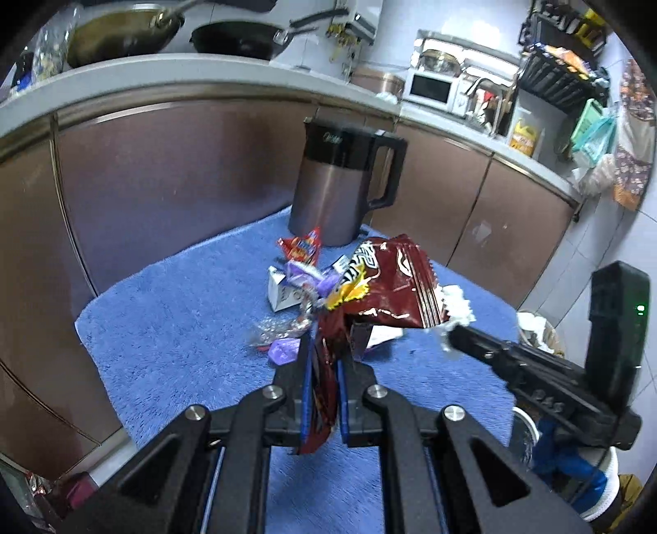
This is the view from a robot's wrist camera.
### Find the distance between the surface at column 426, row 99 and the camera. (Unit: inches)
Roughly 46.6 inches from the viewpoint.

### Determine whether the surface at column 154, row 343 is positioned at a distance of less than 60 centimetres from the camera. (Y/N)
Y

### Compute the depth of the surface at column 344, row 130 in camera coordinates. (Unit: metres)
Maybe 0.375 metres.

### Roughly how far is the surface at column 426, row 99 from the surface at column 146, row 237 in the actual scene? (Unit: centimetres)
162.2 centimetres or so.

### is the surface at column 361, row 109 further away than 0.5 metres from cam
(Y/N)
Y

